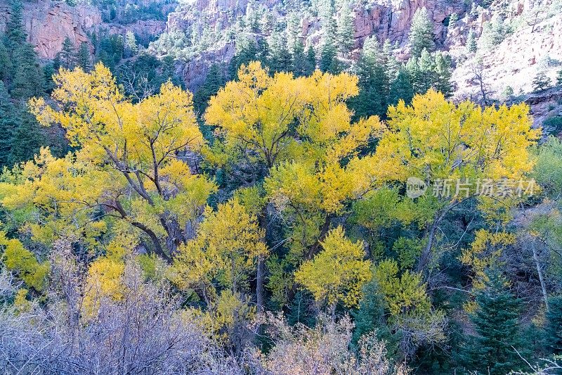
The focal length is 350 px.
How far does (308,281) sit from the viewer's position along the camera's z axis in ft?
39.3

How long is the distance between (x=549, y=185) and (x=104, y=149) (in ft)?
62.9

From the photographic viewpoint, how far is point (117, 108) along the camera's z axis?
11.8 meters

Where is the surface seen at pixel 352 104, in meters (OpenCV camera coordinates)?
(5.21, -6.06, 25.56)

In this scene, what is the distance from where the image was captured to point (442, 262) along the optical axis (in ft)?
55.1

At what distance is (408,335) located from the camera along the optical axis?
11.8 meters

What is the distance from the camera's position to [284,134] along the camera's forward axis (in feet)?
48.8

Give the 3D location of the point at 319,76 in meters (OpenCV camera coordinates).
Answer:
(1.69, -4.81, 15.16)

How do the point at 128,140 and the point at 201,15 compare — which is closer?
the point at 128,140

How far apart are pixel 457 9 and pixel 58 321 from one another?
2408 inches

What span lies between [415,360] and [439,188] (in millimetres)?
6330

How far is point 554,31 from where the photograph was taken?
34.0 m

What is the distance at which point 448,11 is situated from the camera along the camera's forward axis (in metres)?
51.2

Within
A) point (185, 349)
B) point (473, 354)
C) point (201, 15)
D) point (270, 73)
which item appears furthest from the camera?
point (201, 15)

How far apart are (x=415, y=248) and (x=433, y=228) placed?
1.11 meters

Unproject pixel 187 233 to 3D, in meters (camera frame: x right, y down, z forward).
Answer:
(-4.55, 2.25, 16.97)

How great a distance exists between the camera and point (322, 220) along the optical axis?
13.6 m

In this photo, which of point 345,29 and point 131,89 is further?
point 345,29

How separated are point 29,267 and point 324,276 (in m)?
13.4

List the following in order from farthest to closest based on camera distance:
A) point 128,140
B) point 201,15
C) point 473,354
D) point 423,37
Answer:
point 201,15 → point 423,37 → point 128,140 → point 473,354

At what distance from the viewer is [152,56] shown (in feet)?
169

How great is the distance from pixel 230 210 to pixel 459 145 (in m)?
8.60

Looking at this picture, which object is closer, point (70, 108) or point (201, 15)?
point (70, 108)
